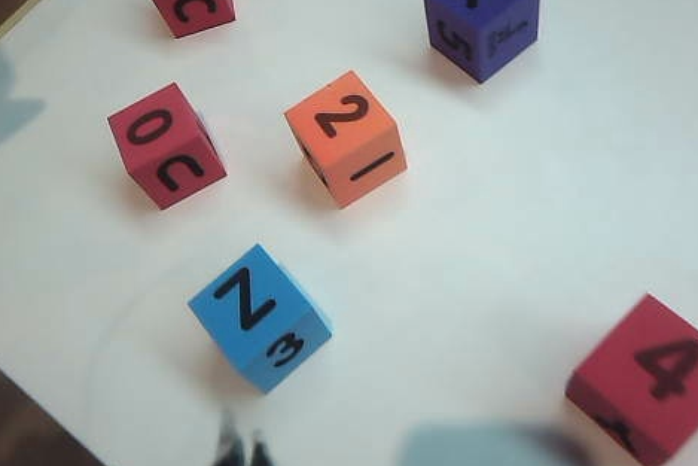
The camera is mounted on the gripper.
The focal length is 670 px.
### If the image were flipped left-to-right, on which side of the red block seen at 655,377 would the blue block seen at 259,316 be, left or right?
Right.

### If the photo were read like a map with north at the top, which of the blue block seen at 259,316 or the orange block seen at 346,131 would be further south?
The blue block.

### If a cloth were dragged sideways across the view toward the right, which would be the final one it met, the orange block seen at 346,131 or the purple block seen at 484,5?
The purple block.

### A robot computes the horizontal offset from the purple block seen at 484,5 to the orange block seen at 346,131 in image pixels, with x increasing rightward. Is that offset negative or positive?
Negative.

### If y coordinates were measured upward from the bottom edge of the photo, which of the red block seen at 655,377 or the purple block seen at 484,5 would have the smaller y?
The red block.

